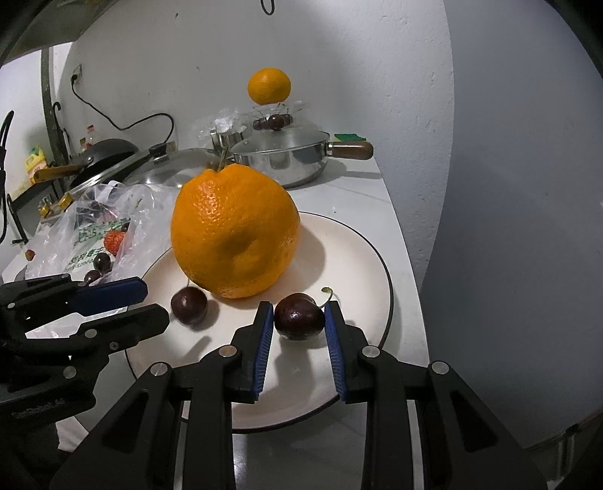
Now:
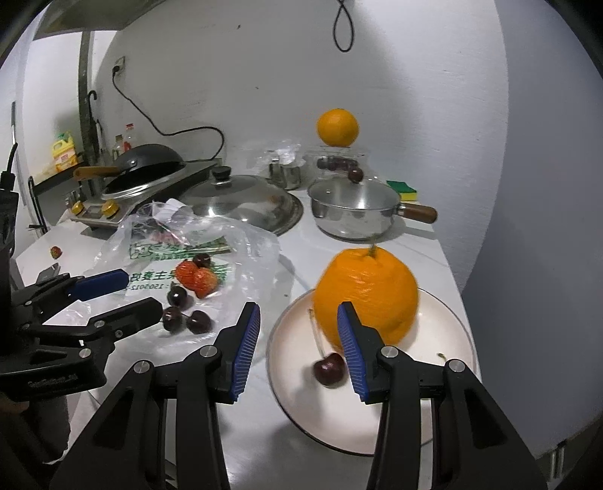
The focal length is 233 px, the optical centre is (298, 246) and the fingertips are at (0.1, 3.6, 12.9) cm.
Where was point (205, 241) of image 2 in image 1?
[132, 210]
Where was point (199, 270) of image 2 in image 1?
[118, 234]
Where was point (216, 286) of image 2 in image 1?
[126, 243]
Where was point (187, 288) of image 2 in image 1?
[111, 253]
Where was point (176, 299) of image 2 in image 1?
[99, 264]
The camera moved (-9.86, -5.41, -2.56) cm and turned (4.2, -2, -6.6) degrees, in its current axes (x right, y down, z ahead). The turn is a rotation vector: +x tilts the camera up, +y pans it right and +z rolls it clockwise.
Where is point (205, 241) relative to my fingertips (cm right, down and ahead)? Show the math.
Match in image 1: (132, 210)
Lens distortion: too large to triangulate
Depth ≈ 32.7 cm
Right of the camera ≈ -13.8 cm
Down from the camera ≈ -0.8 cm
From the fingertips = (right, down, depth) - fingertips = (-13.8, -0.8, 32.7) - (0.1, 3.6, 12.9) = (-13.9, -4.4, 19.8) cm
Between the fingers? no
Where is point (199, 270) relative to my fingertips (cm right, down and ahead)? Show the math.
Match in image 1: (118, 234)
Lens distortion: too large to triangulate
Depth ≈ 27.2 cm
Right of the camera ≈ -12.4 cm
Down from the camera ≈ 3.0 cm
From the fingertips = (right, down, depth) - fingertips = (-12.4, 3.0, 27.2) - (0.1, 3.6, 12.9) = (-12.5, -0.6, 14.3) cm
Between the fingers? no
